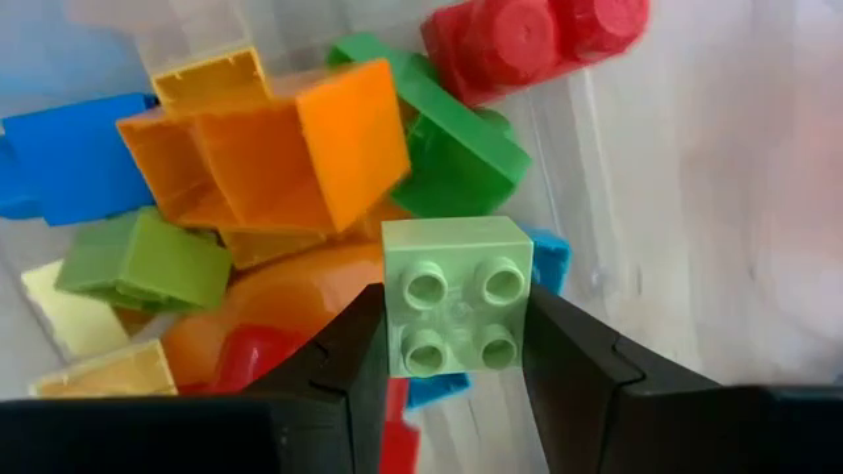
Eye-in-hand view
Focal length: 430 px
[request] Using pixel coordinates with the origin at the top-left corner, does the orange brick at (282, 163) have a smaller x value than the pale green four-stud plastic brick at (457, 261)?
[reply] yes
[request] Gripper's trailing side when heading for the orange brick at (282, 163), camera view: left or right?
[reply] right
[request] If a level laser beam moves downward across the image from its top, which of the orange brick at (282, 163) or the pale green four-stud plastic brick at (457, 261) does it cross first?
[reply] the orange brick
